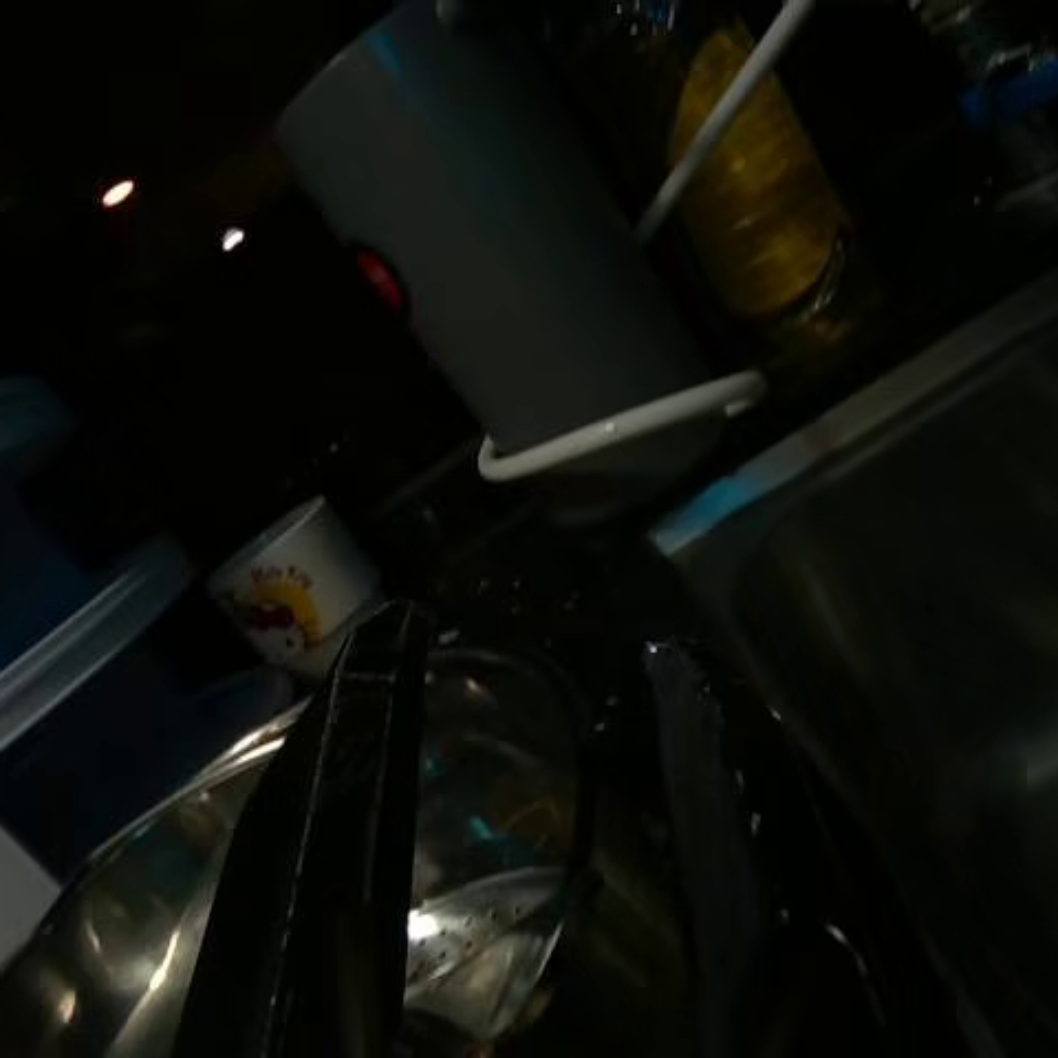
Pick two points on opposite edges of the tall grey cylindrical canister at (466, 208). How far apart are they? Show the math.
Real size ≈ 24.2 cm
Opposite edges: (350, 46), (663, 483)
Size in pixels = √((663 - 350)² + (483 - 46)²) = 538 px
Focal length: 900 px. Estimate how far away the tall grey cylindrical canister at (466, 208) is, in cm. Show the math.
Depth = focal length × real size / size in pixels = 900 × 24.2 / 538 = 40.5 cm
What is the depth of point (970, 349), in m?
0.426
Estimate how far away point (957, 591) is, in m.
0.420
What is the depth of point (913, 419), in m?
0.426
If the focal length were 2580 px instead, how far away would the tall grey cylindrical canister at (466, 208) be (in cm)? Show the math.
Depth = focal length × real size / size in pixels = 2580 × 24.2 / 538 = 116.1 cm
